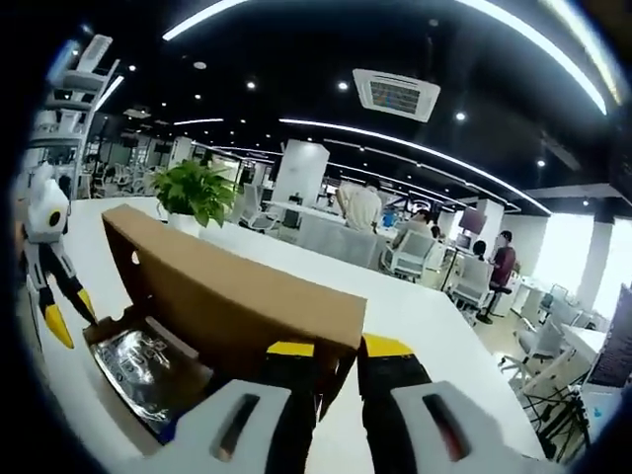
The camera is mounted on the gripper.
If you stretched a string from the potted plant at (197, 193) straight to pixel (265, 237), how long would it be?
A. 0.57 m B. 0.94 m
A
How far does the camera sit from pixel (440, 134)?
A. 3.12 m B. 1.50 m
A
I need the actual distance from pixel (412, 383) to the white table at (415, 305), not the on-screen one.
A. 0.78 m B. 0.36 m
A
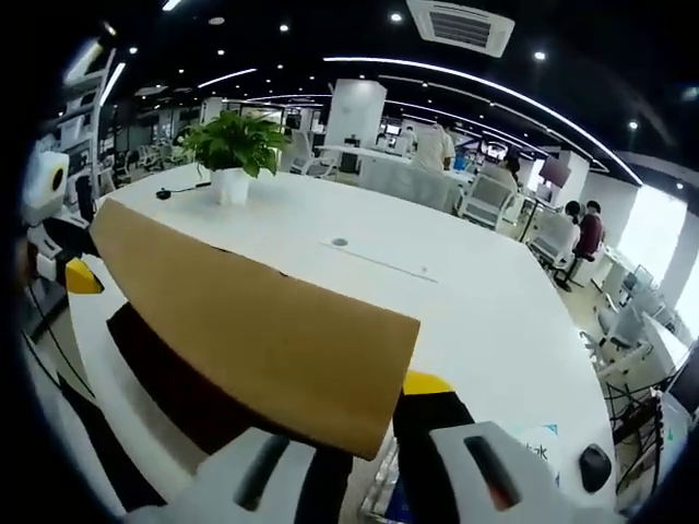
If you stretched a string from pixel (429, 183) straight to pixel (430, 216), how long would it be?
A. 3.39 m B. 1.84 m
B
How far does the camera sit from pixel (421, 190)?
A. 2.59 m B. 1.31 m C. 5.11 m
A
I need the actual distance from pixel (199, 130) to pixel (421, 190), not the on-screen one.
A. 2.45 m B. 10.80 m C. 5.15 m D. 22.66 m
A
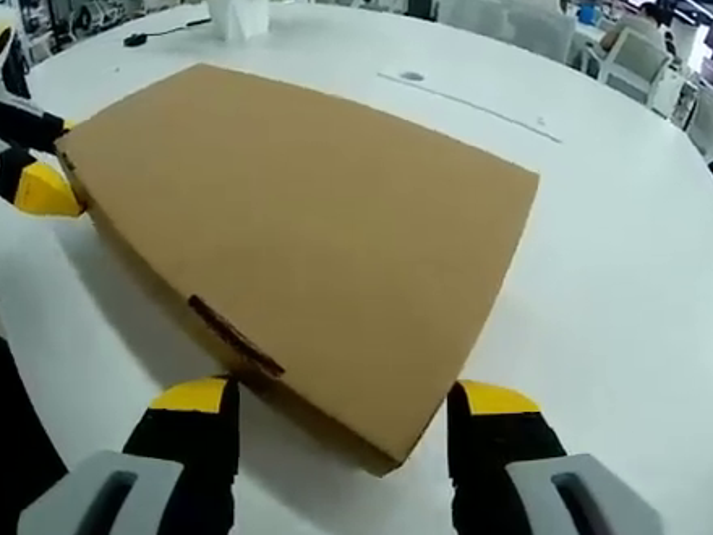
If you stretched a string from the shoe box at (305, 234) straight to pixel (140, 117), how long would it be?
A. 0.16 m B. 0.10 m
A
How far does the camera sit from pixel (323, 428)?
A. 0.05 m B. 0.03 m C. 0.10 m D. 0.07 m
C
I need the actual distance from pixel (185, 253) to pixel (517, 209), not the on-screen one.
A. 0.26 m B. 0.14 m C. 0.88 m D. 0.48 m
B
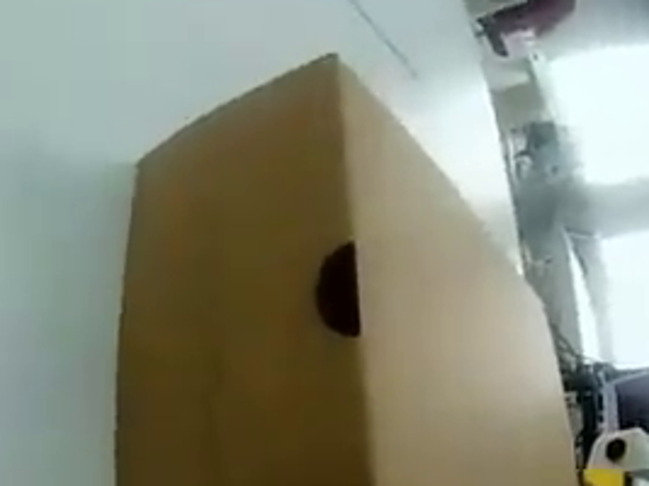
If you stretched a string from the closed brown cardboard shoe box at (305, 353) straight to pixel (64, 122), how long would it be?
A. 0.13 m B. 0.07 m C. 0.04 m D. 0.22 m
A
How far does the camera sit from the closed brown cardboard shoe box at (305, 353)?
A. 0.11 m B. 0.38 m C. 0.21 m
A
I need the actual distance from pixel (611, 402) to pixel (278, 321), not the on-screen one.
A. 0.91 m B. 0.50 m
A
